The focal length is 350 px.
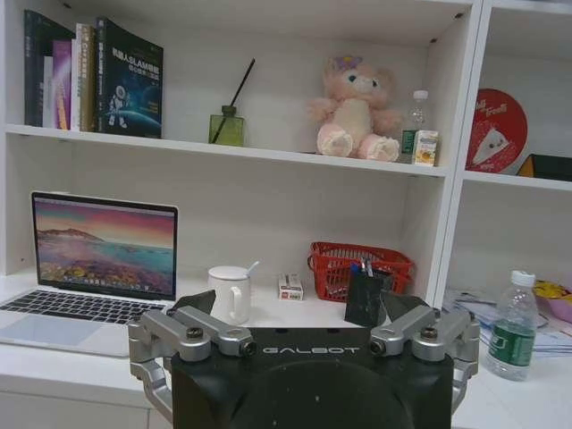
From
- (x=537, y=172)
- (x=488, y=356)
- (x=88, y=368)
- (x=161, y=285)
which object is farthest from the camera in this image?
(x=537, y=172)

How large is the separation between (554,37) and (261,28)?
689 mm

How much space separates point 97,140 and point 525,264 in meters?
1.137

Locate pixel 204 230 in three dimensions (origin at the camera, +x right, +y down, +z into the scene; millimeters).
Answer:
(-223, 38, 1011)

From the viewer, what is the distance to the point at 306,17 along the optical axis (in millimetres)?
814

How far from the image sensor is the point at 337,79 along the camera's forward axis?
34.15 inches

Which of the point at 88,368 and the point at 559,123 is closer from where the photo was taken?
the point at 88,368

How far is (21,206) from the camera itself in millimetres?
820

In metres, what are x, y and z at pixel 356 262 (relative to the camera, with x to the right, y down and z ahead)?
(0.172, 0.105, 0.809)

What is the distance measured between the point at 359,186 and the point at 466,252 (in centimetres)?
36.4

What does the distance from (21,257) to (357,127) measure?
86.7 cm

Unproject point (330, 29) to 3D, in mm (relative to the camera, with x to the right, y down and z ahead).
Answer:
(120, -466, 862)

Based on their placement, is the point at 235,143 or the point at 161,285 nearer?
the point at 161,285

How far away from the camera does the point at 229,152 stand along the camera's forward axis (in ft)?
2.283

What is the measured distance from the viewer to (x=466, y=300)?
81.6 centimetres

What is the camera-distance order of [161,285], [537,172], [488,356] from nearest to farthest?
[488,356], [161,285], [537,172]

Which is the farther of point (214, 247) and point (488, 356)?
point (214, 247)

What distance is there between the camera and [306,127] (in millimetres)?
963

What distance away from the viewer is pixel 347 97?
0.859m

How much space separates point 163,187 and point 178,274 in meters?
0.256

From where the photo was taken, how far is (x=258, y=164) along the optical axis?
861mm

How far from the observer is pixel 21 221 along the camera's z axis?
82.8cm

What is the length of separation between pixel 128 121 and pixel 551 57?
1.094m
